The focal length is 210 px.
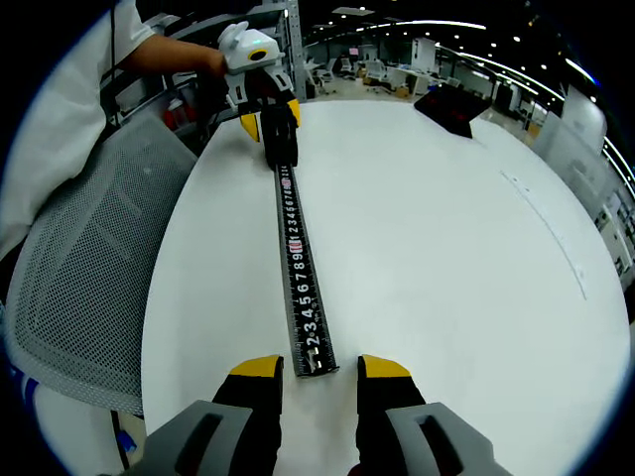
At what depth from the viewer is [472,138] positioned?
383mm

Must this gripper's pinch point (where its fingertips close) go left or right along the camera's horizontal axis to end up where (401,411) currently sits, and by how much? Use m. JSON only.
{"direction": "right", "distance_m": 0.023}

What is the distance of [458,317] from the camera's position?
14.2cm

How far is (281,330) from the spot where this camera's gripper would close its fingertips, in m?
0.038

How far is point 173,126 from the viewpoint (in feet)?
2.727

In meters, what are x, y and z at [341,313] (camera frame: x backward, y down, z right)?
(-0.151, 0.046, 0.016)

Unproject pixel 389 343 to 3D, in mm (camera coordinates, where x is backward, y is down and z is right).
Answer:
(-136, 66, 50)

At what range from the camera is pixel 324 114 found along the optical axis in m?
0.413

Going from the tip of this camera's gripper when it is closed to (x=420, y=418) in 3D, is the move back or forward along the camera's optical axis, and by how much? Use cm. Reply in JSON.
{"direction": "back", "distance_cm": 8.1}

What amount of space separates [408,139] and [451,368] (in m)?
0.375

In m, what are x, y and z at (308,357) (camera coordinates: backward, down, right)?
(-0.114, 0.063, -0.007)

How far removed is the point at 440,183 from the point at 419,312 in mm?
194

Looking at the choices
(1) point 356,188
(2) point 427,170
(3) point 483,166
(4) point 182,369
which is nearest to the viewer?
(4) point 182,369

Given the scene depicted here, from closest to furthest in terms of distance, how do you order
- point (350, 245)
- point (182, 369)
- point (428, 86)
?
point (182, 369), point (350, 245), point (428, 86)

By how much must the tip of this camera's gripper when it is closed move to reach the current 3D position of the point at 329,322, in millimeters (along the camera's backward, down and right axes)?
(-22, -10, 3)

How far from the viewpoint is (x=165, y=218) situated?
0.253 metres

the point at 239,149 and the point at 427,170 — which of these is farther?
the point at 239,149

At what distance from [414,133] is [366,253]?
0.336 meters

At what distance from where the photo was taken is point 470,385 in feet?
0.352

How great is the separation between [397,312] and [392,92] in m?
4.478

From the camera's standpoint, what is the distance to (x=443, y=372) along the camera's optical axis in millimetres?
118

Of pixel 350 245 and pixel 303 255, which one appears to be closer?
pixel 303 255

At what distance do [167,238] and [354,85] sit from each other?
4.726 meters

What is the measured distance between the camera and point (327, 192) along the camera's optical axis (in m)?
0.233

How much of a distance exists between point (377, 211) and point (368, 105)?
1.497ft

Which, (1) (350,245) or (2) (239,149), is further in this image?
(2) (239,149)

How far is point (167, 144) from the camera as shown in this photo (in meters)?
0.271
